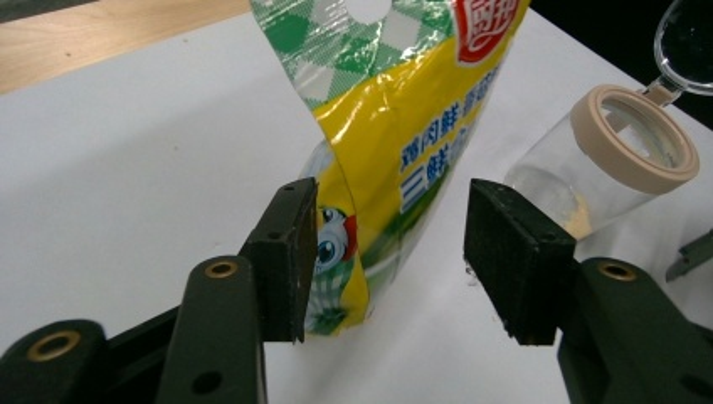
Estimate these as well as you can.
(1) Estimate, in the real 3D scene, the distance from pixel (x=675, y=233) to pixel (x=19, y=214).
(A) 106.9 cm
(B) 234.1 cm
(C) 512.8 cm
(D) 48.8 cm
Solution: (D) 48.8 cm
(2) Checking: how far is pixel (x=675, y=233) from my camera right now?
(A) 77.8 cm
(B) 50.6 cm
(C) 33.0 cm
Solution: (C) 33.0 cm
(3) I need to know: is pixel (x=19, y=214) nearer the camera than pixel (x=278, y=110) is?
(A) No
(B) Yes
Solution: (B) Yes
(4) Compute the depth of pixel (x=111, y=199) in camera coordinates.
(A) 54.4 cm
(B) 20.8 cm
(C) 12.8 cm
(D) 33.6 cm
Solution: (B) 20.8 cm
